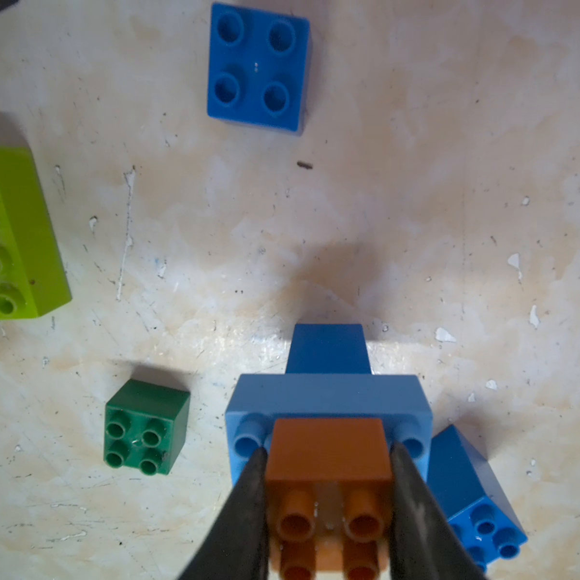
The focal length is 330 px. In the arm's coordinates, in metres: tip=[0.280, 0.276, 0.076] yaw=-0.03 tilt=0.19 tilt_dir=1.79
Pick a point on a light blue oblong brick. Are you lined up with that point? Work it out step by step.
Light blue oblong brick: pixel (326, 397)
Where the gripper would land: (327, 464)
Gap right in the image: about -0.001 m
Gap up in the image: about 0.013 m
Image right, in the arm's axes = (cos(yaw), sin(yaw)) = (cos(-0.03), sin(-0.03)) = (1.000, -0.030)
Image up, in the arm's axes = (-sin(yaw), cos(yaw)) = (0.030, 1.000)
Move = gap right * image right + gap up * image up = -0.001 * (1.000, -0.030) + 0.013 * (0.030, 1.000) = (-0.001, 0.013) m
Goal = tip + move = (0.280, 0.276) + (-0.001, 0.013) = (0.279, 0.289) m
Distance to move = sqrt((-0.001)^2 + 0.013^2) = 0.013 m
Lined up (within 0.02 m)? 0.013 < 0.02, so yes
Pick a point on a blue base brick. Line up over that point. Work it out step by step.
Blue base brick: pixel (327, 348)
Where the gripper would land: (327, 464)
Gap right in the image: about -0.002 m
Gap up in the image: about 0.012 m
Image right, in the arm's axes = (cos(yaw), sin(yaw)) = (cos(-0.03), sin(-0.03)) = (1.000, -0.030)
Image up, in the arm's axes = (-sin(yaw), cos(yaw)) = (0.030, 1.000)
Move = gap right * image right + gap up * image up = -0.002 * (1.000, -0.030) + 0.012 * (0.030, 1.000) = (-0.002, 0.012) m
Goal = tip + move = (0.280, 0.276) + (-0.002, 0.012) = (0.278, 0.288) m
Distance to move = sqrt((-0.002)^2 + 0.012^2) = 0.012 m
Lined up before the move (within 0.02 m)? 0.012 < 0.02, so yes
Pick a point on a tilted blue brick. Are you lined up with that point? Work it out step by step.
Tilted blue brick: pixel (469, 482)
Where the gripper would land: (327, 464)
Gap right in the image: about 0.060 m
Gap up in the image: about -0.041 m
Image right, in the arm's axes = (cos(yaw), sin(yaw)) = (cos(-0.03), sin(-0.03)) = (1.000, -0.030)
Image up, in the arm's axes = (-sin(yaw), cos(yaw)) = (0.030, 1.000)
Move = gap right * image right + gap up * image up = 0.060 * (1.000, -0.030) + (-0.041) * (0.030, 1.000) = (0.059, -0.043) m
Goal = tip + move = (0.280, 0.276) + (0.059, -0.043) = (0.339, 0.233) m
Distance to move = sqrt(0.059^2 + (-0.043)^2) = 0.073 m
Lined up (within 0.02 m)? 0.073 >= 0.02, so no
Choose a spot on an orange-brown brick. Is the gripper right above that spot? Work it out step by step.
Orange-brown brick: pixel (328, 441)
Where the gripper would land: (327, 464)
Gap right in the image: about 0.001 m
Gap up in the image: about 0.012 m
Image right, in the arm's axes = (cos(yaw), sin(yaw)) = (cos(-0.03), sin(-0.03)) = (1.000, -0.030)
Image up, in the arm's axes = (-sin(yaw), cos(yaw)) = (0.030, 1.000)
Move = gap right * image right + gap up * image up = 0.001 * (1.000, -0.030) + 0.012 * (0.030, 1.000) = (0.001, 0.012) m
Goal = tip + move = (0.280, 0.276) + (0.001, 0.012) = (0.281, 0.288) m
Distance to move = sqrt(0.001^2 + 0.012^2) = 0.012 m
Lined up (within 0.02 m)? 0.012 < 0.02, so yes
